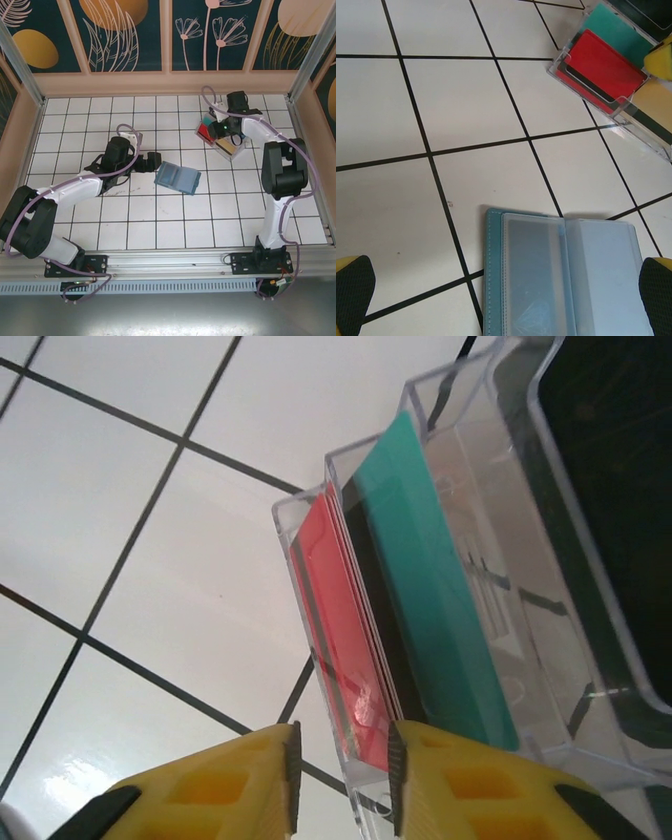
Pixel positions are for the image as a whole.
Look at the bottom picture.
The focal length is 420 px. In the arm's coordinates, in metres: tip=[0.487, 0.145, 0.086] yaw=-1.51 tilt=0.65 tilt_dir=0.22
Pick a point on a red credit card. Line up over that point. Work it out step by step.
Red credit card: at (336, 620)
Spot straight below the gripper: (357, 725)
Gap right in the image ≈ -0.005 m
Gap up in the image ≈ 0.031 m
Image right, in the arm's axes = (cos(yaw), sin(yaw)) = (cos(-1.51), sin(-1.51)) = (0.061, -0.998)
Image up, in the arm's axes = (-sin(yaw), cos(yaw)) = (0.998, 0.061)
Move = gap right × image right + gap up × image up = -0.005 × (0.061, -0.998) + 0.031 × (0.998, 0.061) = (0.031, 0.007) m
Goal = tip + move = (0.487, 0.145) + (0.031, 0.007) = (0.518, 0.152) m
Length of the move = √(0.031² + 0.007²) = 0.032 m
Lined up before moving (within 0.02 m)? 0.032 ≥ 0.02, so no
